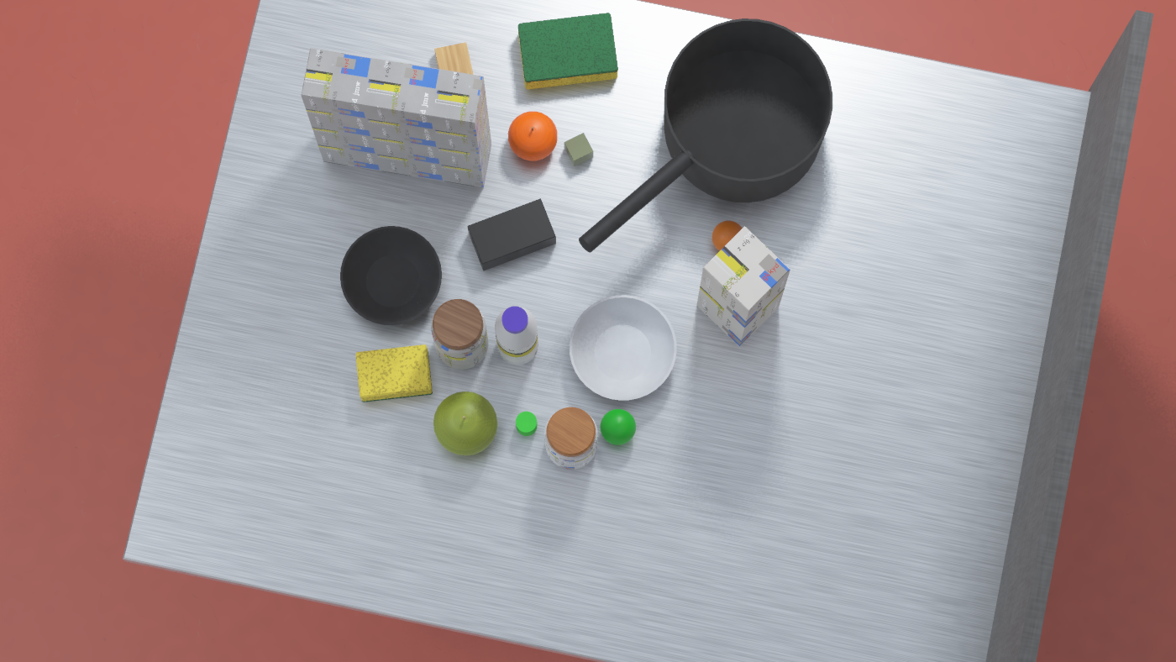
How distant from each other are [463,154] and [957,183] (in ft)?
2.006

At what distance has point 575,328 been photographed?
353.6 centimetres

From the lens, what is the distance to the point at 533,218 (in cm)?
355.9

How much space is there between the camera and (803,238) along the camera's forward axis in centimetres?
359.4

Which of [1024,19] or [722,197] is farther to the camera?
[1024,19]

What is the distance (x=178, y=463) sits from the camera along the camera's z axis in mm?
3539

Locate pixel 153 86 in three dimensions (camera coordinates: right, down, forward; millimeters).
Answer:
(-633, -357, 4325)

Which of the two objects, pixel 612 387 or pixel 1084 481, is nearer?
pixel 612 387

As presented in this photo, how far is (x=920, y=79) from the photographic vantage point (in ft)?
11.923

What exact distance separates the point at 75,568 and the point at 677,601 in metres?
1.070

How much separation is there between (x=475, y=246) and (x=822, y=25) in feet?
3.237

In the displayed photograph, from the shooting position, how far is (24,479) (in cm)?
420.9

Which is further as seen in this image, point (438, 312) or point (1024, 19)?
point (1024, 19)

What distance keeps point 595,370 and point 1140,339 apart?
104.8cm

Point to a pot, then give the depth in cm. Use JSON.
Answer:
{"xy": [737, 118], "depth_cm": 362.0}

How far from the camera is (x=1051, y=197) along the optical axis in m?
3.604

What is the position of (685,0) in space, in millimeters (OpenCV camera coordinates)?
(143, -484, 4351)

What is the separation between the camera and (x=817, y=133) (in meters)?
3.616

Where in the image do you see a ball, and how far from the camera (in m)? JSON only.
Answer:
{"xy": [617, 427], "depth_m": 3.504}
